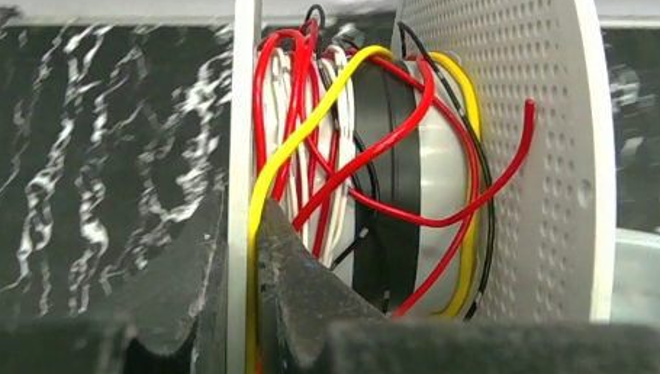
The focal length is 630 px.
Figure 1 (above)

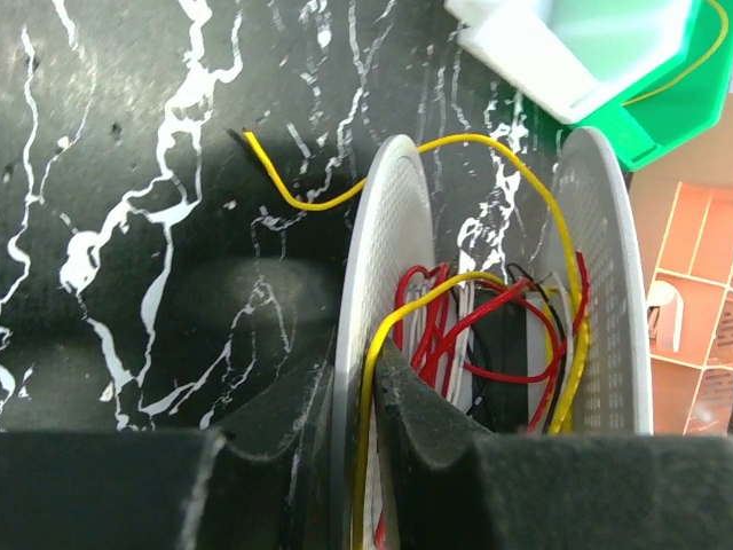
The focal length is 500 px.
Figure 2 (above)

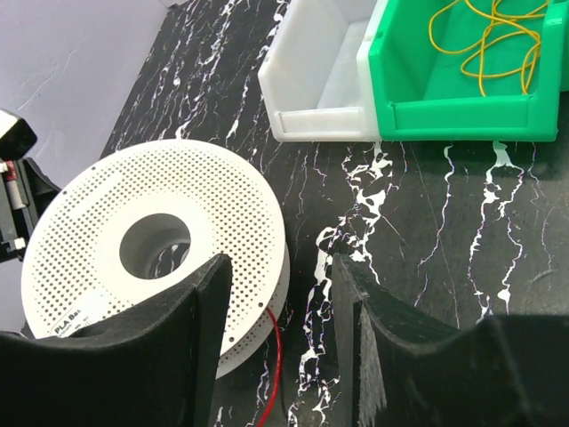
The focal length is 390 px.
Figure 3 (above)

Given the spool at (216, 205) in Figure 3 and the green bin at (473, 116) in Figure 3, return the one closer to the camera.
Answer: the green bin
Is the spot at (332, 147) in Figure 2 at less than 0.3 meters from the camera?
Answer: yes
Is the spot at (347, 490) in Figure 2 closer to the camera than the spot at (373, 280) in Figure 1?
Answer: yes
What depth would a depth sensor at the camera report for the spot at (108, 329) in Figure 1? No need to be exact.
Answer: about 0.03 meters
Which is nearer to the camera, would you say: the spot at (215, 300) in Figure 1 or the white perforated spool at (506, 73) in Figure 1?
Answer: the spot at (215, 300) in Figure 1
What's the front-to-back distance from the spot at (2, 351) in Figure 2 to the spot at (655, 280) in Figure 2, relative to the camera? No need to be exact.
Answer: about 0.33 meters
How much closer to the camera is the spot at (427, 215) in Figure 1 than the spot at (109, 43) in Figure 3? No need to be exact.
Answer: 0.64 meters
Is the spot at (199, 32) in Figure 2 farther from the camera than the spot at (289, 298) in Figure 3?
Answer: no
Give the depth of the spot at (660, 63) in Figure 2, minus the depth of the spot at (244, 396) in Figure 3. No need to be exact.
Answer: -0.05 meters
